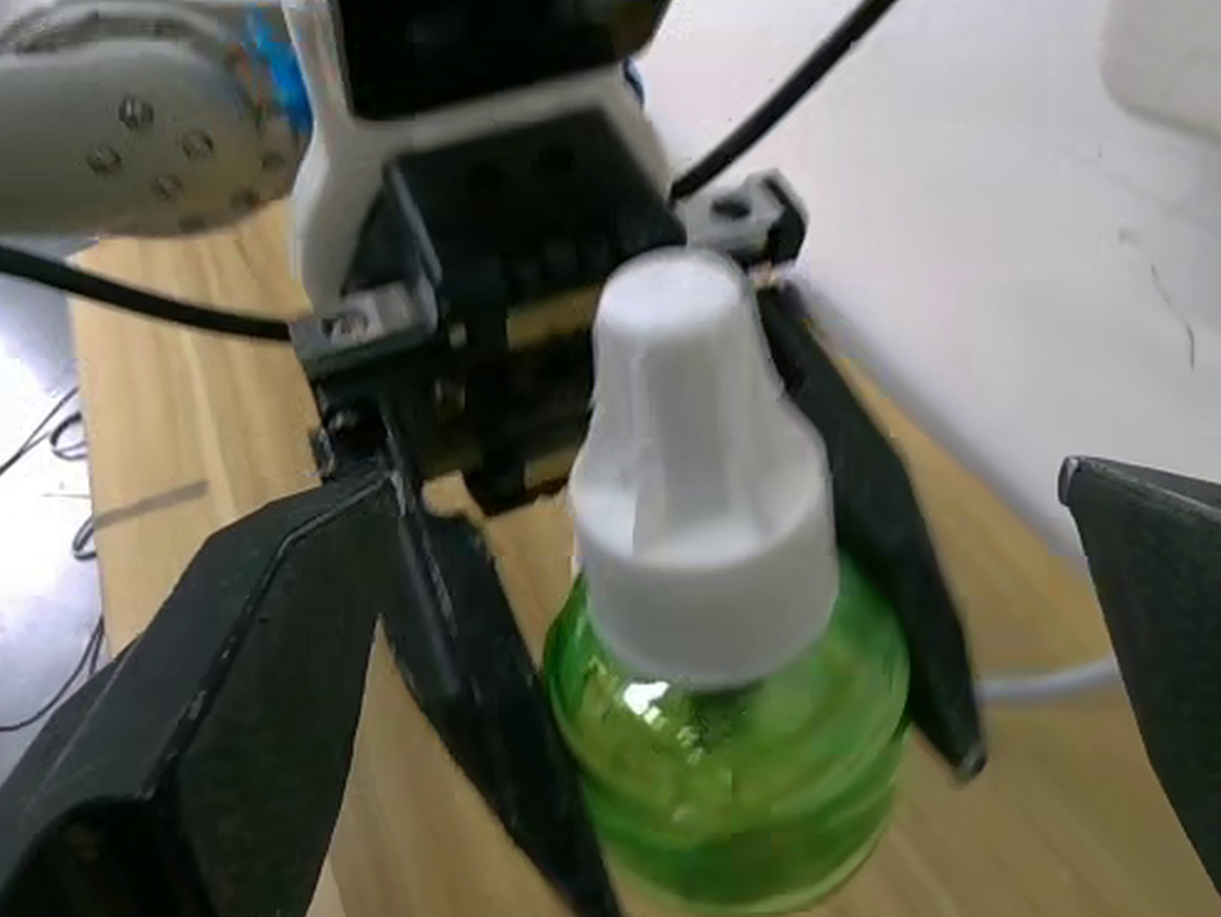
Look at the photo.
The white cap at (698, 483) has a width of 1.0 in.
Seen from the camera, the bottle at (727, 668) lies at a depth of 3.8 in.
The white cap at (698, 483) lies at roughly 3.6 in from the camera.
Lengthwise, the white cap at (698, 483) comes in at around 1.7 in.
